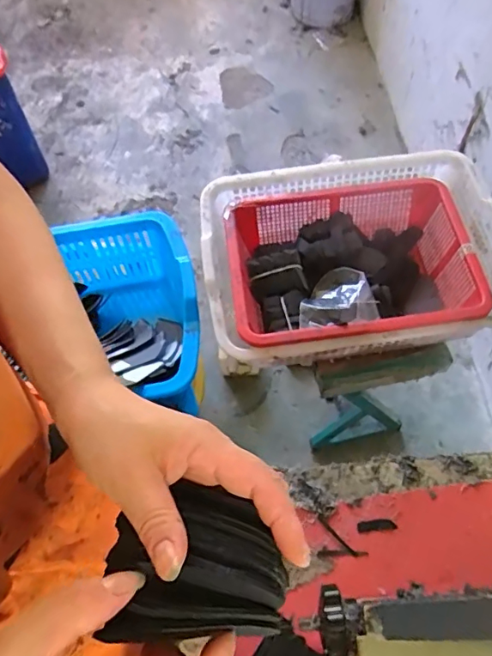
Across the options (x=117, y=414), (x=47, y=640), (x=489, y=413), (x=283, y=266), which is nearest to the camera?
(x=47, y=640)

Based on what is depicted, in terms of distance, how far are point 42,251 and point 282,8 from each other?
2308 mm

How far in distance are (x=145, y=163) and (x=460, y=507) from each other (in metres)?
1.58

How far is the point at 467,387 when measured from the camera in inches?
50.37

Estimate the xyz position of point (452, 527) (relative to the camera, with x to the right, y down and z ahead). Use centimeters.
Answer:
(21.4, 20.6, 49.5)

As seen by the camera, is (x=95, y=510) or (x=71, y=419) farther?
(x=95, y=510)

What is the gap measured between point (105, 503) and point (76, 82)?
1972mm

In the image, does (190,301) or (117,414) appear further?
(190,301)

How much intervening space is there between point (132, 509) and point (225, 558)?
0.05m

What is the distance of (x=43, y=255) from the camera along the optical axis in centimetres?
33.9

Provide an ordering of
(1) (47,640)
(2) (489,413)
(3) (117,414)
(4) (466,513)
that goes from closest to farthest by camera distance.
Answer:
(1) (47,640) → (3) (117,414) → (4) (466,513) → (2) (489,413)

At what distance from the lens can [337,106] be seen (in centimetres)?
186.3

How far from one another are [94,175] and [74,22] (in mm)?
859

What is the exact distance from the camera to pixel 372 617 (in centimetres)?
30.7

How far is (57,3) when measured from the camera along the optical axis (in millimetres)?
2210

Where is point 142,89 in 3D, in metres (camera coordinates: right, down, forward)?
(-0.383, -0.903, 1.971)

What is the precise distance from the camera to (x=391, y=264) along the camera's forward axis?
94.2 cm

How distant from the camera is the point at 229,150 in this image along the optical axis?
5.921ft

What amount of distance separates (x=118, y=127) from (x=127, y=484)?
1820mm

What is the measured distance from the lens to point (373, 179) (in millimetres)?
922

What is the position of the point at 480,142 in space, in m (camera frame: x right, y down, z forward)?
(0.552, -0.432, 1.145)

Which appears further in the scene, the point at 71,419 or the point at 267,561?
the point at 71,419

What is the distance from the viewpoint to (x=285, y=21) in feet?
6.93
